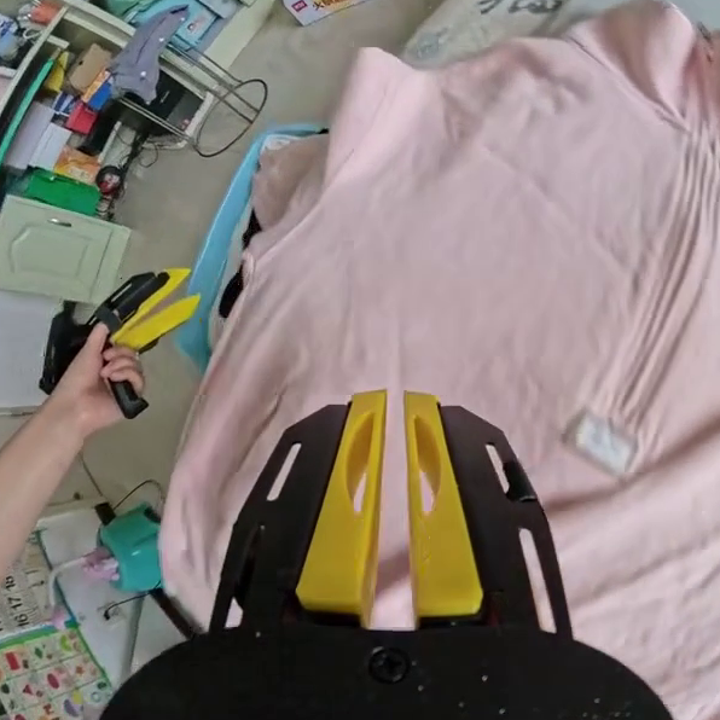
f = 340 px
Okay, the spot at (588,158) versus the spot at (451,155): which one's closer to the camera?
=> the spot at (588,158)
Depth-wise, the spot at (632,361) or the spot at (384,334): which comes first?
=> the spot at (632,361)
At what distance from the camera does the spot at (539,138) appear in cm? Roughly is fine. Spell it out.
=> eighteen centimetres
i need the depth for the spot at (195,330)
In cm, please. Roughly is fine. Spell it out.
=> sixty centimetres
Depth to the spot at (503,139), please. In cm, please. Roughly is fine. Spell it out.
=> nineteen centimetres
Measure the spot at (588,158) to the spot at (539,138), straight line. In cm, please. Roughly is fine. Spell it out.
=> four centimetres
